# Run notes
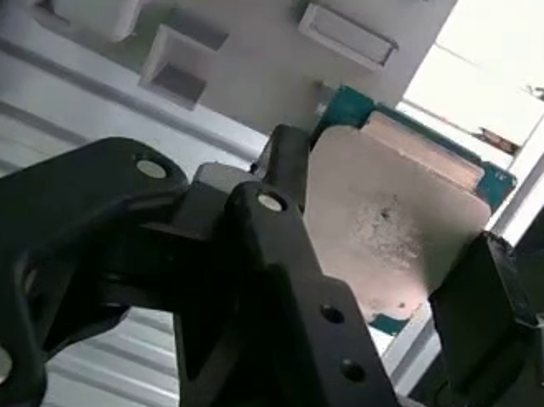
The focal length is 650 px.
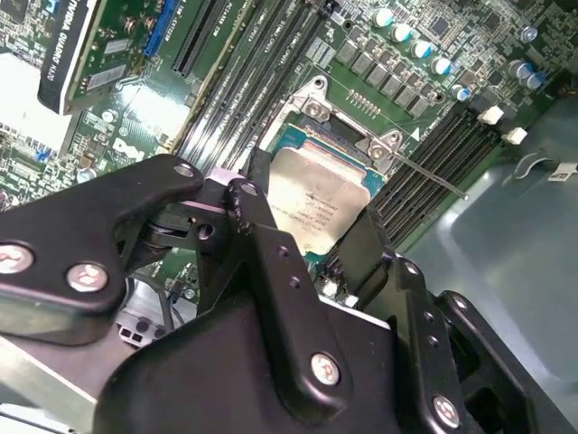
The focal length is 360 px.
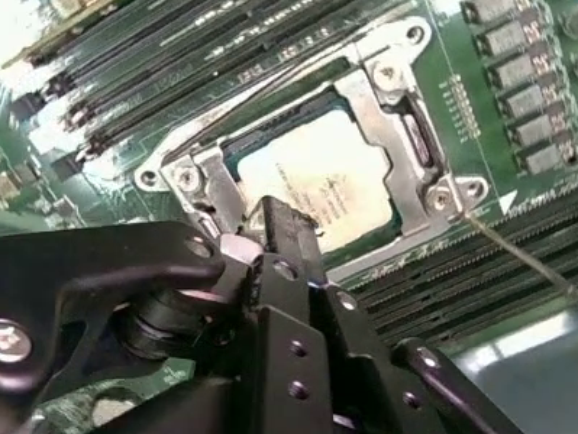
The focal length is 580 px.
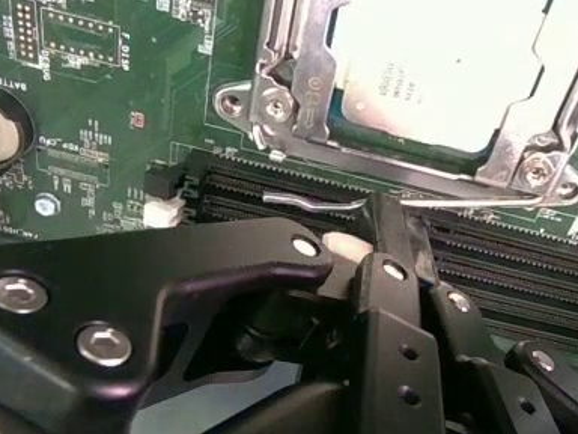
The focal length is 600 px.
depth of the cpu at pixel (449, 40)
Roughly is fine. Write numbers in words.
fourteen centimetres
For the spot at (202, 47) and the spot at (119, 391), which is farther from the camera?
the spot at (202, 47)
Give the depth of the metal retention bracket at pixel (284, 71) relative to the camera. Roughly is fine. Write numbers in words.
fifteen centimetres
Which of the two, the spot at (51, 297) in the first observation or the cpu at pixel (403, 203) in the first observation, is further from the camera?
the cpu at pixel (403, 203) in the first observation
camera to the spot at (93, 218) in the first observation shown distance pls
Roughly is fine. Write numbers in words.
nine centimetres
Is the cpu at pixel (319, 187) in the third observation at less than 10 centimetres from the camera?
no
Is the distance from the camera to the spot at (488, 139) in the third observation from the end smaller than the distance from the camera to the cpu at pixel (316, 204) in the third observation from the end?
no
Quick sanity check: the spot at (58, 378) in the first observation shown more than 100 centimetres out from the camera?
no
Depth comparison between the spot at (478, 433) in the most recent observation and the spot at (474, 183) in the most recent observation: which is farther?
the spot at (474, 183) in the most recent observation
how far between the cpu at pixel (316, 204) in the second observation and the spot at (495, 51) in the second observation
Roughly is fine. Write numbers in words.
fourteen centimetres
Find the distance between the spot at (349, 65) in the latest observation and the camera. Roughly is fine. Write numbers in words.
fifteen centimetres
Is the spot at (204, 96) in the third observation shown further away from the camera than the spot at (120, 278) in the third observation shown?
yes
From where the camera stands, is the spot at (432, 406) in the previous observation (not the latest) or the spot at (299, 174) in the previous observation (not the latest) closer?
the spot at (432, 406) in the previous observation (not the latest)
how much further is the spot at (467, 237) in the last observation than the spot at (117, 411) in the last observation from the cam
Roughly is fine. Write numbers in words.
ten centimetres
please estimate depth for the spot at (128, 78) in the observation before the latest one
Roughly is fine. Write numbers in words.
eighteen centimetres
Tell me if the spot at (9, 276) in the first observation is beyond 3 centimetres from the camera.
yes
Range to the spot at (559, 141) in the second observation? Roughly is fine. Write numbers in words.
nineteen centimetres
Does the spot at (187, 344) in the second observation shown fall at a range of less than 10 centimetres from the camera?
yes
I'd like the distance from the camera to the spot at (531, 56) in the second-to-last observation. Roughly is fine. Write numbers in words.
nineteen centimetres
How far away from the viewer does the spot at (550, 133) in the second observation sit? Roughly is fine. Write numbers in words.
twenty centimetres
